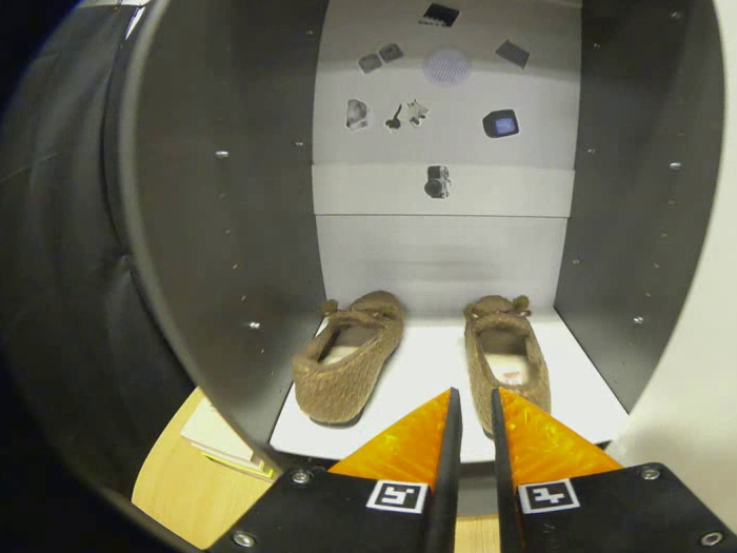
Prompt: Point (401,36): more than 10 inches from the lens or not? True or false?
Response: True.

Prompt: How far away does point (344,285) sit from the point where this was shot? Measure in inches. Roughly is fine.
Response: 20 inches.

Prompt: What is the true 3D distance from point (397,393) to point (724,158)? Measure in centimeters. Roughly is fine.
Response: 38 centimeters.

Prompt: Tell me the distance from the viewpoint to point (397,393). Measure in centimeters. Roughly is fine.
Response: 36 centimeters.

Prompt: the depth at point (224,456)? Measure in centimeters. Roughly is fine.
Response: 46 centimeters.

